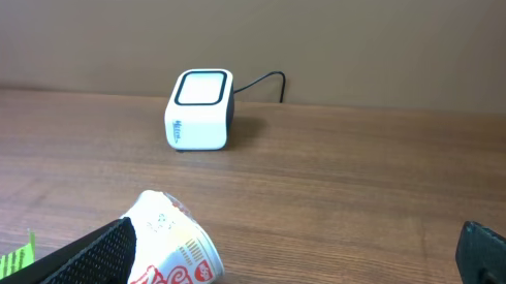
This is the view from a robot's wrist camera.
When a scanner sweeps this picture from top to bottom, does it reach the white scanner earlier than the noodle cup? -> Yes
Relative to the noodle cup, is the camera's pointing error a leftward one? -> No
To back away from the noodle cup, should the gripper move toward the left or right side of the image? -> Right
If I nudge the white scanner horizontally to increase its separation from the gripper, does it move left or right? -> Left
